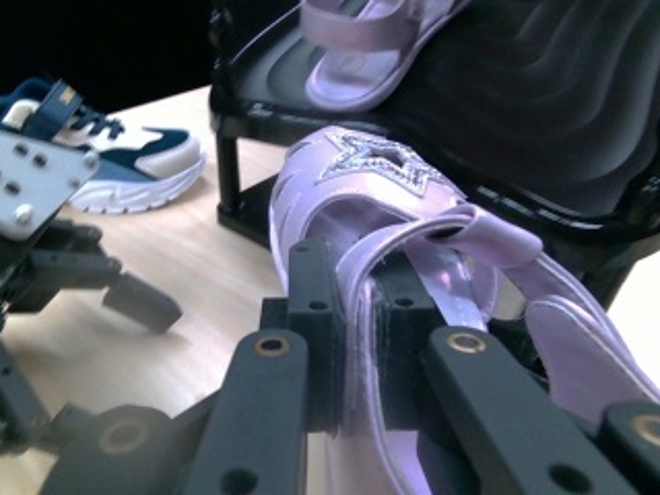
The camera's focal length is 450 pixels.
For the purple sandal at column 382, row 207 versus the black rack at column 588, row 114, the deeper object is the black rack.
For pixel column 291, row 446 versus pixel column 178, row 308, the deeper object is pixel column 178, row 308.
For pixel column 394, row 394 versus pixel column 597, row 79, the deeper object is pixel column 597, row 79.
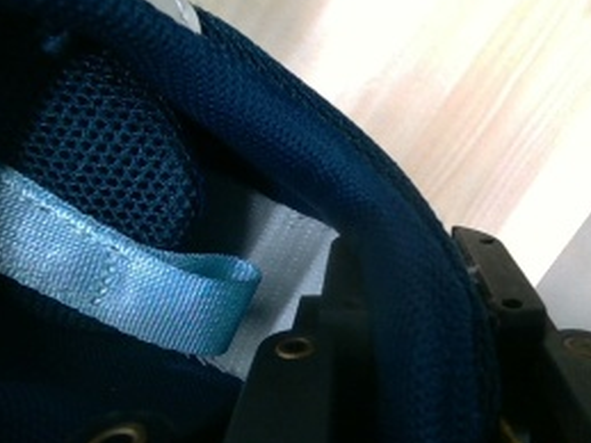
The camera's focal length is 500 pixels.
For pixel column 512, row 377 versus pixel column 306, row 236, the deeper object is pixel column 306, row 236.
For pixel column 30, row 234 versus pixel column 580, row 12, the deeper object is pixel column 580, row 12.
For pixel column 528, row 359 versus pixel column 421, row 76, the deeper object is pixel column 421, row 76.
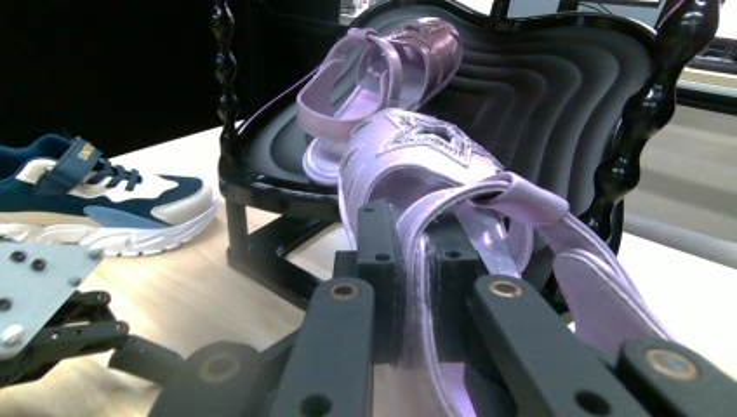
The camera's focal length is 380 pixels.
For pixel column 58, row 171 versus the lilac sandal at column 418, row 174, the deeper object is pixel column 58, row 171.
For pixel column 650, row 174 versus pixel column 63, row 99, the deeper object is pixel column 650, row 174.
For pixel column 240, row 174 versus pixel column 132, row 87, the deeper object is pixel column 132, row 87.
